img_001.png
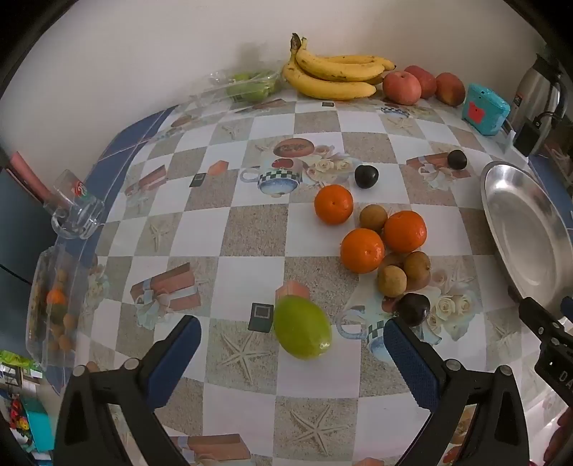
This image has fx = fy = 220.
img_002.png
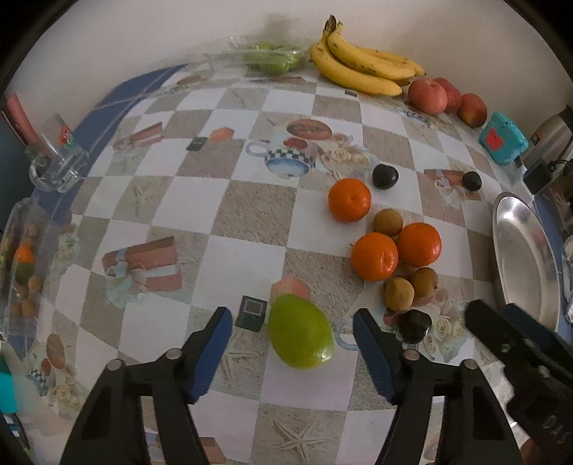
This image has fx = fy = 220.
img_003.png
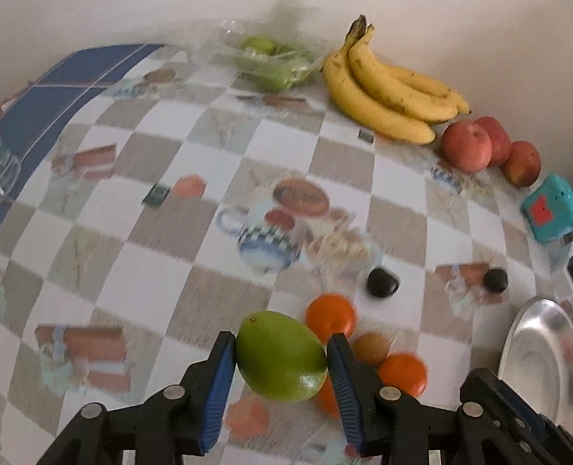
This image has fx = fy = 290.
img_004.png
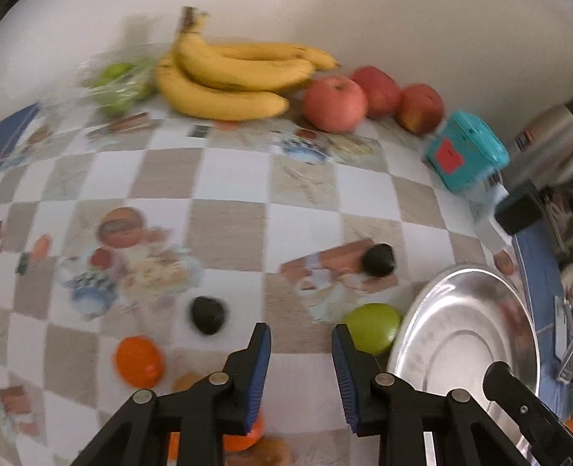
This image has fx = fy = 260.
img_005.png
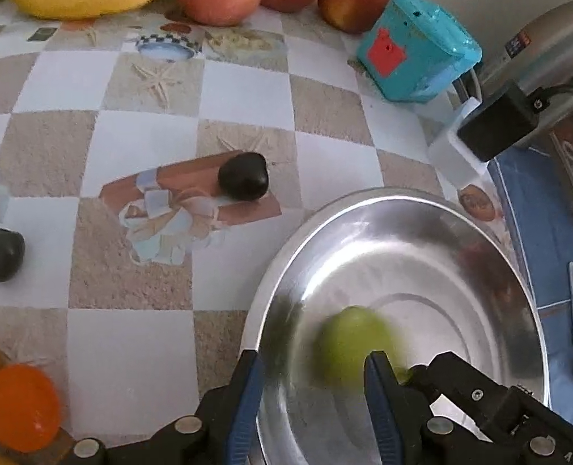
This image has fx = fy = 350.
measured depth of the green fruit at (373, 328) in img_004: 16.2 cm.
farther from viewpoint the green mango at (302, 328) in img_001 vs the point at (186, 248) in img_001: The point at (186, 248) in img_001.
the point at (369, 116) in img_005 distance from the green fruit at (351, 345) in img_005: 19.4 cm.
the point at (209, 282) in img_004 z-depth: 18.6 cm.
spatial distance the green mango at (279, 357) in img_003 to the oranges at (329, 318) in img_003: 8.8 cm.
